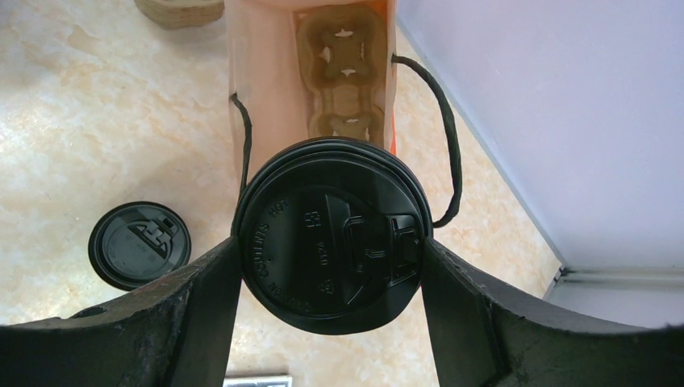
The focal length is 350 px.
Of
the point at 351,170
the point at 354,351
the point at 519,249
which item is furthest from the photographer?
the point at 519,249

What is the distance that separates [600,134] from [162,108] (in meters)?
0.659

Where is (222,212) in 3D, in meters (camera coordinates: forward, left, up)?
(0.452, 0.156, -0.022)

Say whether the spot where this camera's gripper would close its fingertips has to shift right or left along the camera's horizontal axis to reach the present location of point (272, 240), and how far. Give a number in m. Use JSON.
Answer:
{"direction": "left", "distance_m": 0.025}

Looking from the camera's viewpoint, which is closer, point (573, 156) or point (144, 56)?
point (144, 56)

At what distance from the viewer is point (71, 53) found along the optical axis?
1.342ft

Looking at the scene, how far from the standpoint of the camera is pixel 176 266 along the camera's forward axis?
14.62 inches

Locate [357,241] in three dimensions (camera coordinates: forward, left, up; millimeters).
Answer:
(146, -6, -19)

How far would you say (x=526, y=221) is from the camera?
709 mm

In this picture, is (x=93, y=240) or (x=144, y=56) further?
(x=144, y=56)

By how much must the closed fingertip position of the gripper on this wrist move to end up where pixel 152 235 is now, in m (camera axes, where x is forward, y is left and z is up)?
(0.213, 0.195, -0.020)

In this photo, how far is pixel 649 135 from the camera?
51.5 cm

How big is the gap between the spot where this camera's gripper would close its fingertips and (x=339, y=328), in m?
0.037

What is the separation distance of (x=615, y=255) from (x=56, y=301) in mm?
893

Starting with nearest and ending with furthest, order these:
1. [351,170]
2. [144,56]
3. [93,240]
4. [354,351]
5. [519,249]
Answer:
[351,170] → [93,240] → [144,56] → [354,351] → [519,249]

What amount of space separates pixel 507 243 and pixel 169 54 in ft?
2.145

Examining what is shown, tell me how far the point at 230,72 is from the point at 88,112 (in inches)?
7.11

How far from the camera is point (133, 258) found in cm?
36.1

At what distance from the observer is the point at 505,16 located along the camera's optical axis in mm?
547

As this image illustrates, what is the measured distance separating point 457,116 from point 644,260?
1.436ft

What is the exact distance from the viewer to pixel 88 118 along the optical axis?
0.405m

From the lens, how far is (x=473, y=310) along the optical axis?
88 millimetres

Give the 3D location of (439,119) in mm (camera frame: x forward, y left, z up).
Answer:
(654, -182, 143)

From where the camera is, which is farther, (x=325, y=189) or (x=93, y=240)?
(x=93, y=240)

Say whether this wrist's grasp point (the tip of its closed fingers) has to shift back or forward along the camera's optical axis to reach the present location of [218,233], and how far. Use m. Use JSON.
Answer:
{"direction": "forward", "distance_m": 0.296}

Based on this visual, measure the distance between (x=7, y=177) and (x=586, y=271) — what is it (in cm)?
96.3

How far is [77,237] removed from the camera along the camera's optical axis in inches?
14.99
